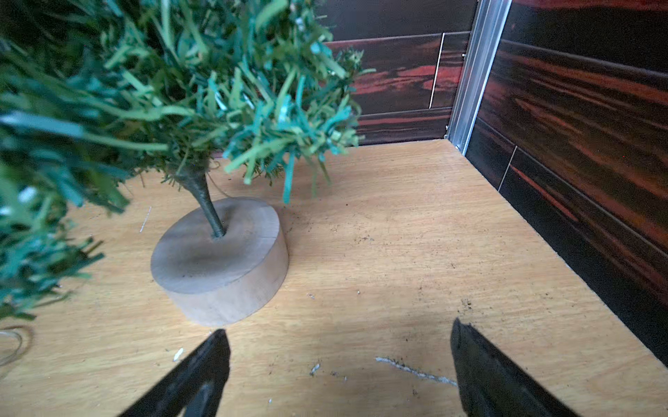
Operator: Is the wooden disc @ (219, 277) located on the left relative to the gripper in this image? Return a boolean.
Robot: True
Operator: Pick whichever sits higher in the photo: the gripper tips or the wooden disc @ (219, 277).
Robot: The wooden disc @ (219, 277).
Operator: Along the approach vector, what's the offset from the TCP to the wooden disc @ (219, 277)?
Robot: 7.5 centimetres.
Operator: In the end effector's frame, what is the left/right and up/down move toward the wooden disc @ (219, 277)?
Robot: Left 9.3 centimetres, then down 3.8 centimetres.
